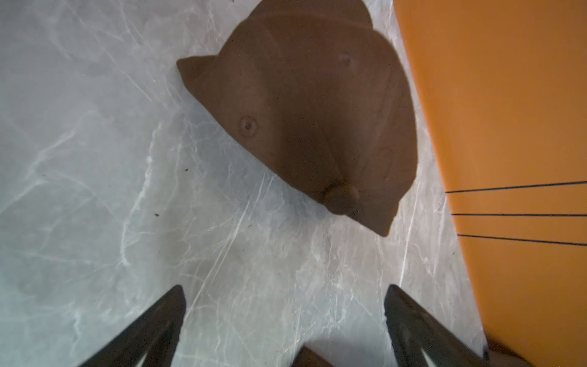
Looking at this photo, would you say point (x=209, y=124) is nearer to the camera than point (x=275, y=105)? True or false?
False
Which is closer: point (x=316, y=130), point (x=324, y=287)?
point (x=316, y=130)
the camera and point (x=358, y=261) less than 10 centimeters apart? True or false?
False
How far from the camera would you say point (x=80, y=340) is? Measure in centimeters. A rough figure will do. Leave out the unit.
11
